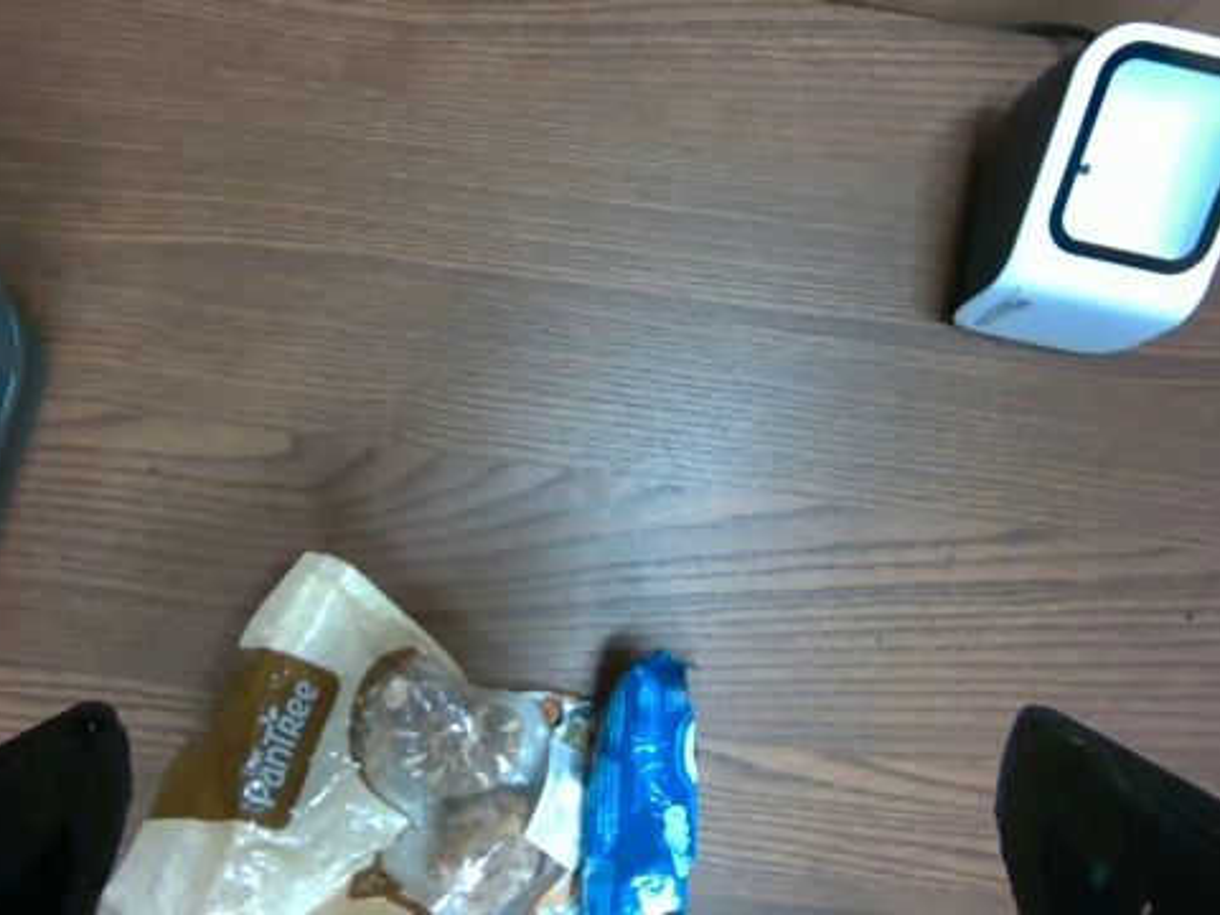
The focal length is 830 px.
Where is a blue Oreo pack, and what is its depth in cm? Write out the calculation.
Pixel: (641, 779)
Opposite edges: (590, 784), (695, 784)
Apparent size = 695 - 590 = 105 px
Physical size ≈ 4.4 cm
Distance = focal length * physical size / apparent size = 830 * 4.4 / 105 = 34.8 cm
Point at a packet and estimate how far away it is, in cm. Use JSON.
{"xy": [372, 796], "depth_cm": 34.9}
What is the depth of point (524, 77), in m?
0.409
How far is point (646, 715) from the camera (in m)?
0.347
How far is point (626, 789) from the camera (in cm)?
35.1
